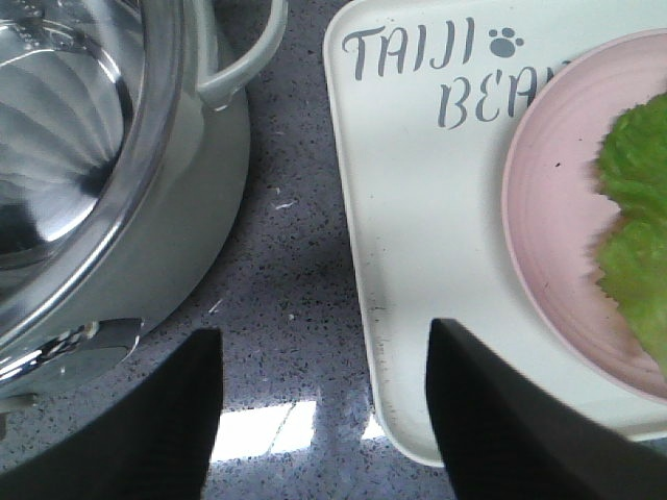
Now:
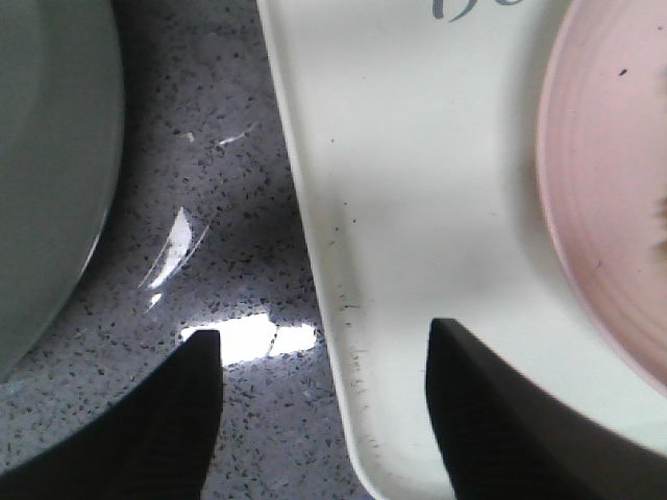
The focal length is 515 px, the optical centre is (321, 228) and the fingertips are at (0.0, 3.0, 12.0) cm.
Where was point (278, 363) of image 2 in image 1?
[325, 348]
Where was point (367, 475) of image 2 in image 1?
[389, 429]
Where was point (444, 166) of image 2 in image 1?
[444, 216]
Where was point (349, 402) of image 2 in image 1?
[377, 375]
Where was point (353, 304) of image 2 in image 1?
[381, 307]
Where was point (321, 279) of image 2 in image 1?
[361, 285]
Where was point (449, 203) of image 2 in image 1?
[447, 241]
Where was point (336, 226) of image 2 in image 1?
[371, 252]
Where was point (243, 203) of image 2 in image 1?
[309, 235]
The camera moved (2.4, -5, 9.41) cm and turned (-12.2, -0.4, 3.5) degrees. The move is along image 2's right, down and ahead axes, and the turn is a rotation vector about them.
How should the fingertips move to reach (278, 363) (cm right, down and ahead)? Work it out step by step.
Same point in image 1: (325, 348)
Lens distortion: small
Corrected for the turn = (325, 348) rotated by (12.2, 0.4, -3.5) degrees = (332, 236)
Shift in y = 236 - 363 = -127 px
Pixels from centre = 236 - 228 = 8 px
Depth = (focal length * move down - pixels from centre * move ahead) / shift = (515 * (-5) - 8 * 9.41) / (-127) = (-2575 - 75.28) / (-127) = -2650.28 / (-127) = 20.9 cm
Right of the camera = (x - centre x) * depth / focal length = (278 - 321) * 20.9 / 515 = -1.7 cm
Down from the camera = (y - centre y) * depth / focal length = (363 - 228) * 20.9 / 515 = 5.5 cm
From the fingertips = (right, down, depth) - fingertips = (-1.7, 5.5, 20.9) - (0.0, 3.0, 12.0) = (-1.7, 2.5, 8.9) cm
Between the fingers? no
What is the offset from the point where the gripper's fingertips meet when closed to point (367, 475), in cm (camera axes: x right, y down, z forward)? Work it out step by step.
Same point in image 1: (389, 429)
Lens distortion: small
Corrected for the turn = (389, 429) rotated by (12.2, 0.4, -3.5) degrees = (397, 307)
Shift in y = 307 - 475 = -168 px
Pixels from centre = 307 - 228 = 79 px
Depth = (focal length * move down - pixels from centre * move ahead) / shift = (515 * (-5) - 79 * 9.41) / (-168) = (-2575 - 743.39) / (-168) = -3318.39 / (-168) = 19.8 cm
Right of the camera = (x - centre x) * depth / focal length = (367 - 321) * 19.8 / 515 = 1.8 cm
Down from the camera = (y - centre y) * depth / focal length = (475 - 228) * 19.8 / 515 = 9.5 cm
From the fingertips = (right, down, depth) - fingertips = (1.8, 9.5, 19.8) - (0.0, 3.0, 12.0) = (1.8, 6.5, 7.8) cm
Between the fingers? no
